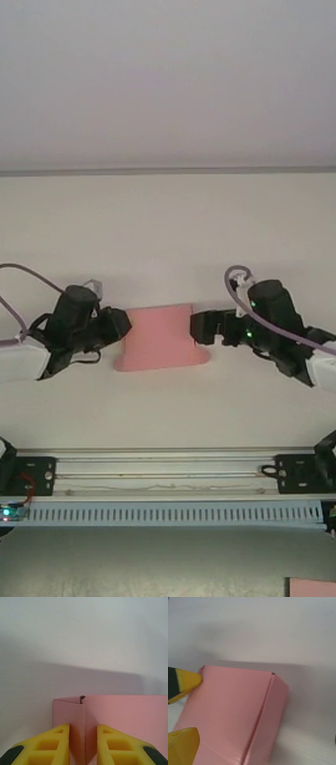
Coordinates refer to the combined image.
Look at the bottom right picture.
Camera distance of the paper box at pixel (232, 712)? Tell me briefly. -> 15.9 cm or so.
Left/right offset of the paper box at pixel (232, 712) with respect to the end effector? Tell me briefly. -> That's 4.2 cm to the left.
